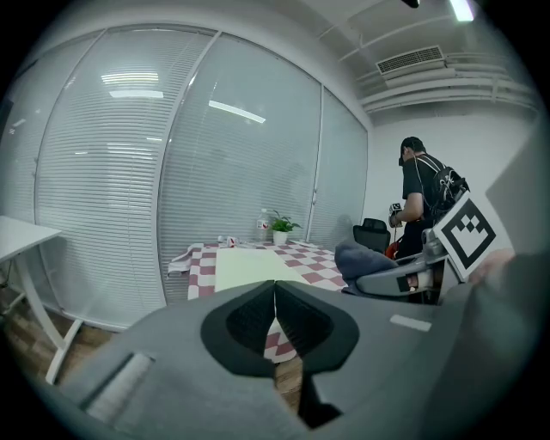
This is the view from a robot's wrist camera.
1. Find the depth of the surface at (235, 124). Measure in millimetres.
685
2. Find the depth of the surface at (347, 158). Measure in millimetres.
1325
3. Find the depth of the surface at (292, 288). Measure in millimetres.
89
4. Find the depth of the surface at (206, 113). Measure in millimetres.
586
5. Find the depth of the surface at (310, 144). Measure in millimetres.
1010
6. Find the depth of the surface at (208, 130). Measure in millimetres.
617
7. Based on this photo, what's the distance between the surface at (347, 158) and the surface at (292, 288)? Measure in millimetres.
1673
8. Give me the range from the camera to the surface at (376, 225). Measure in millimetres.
1450
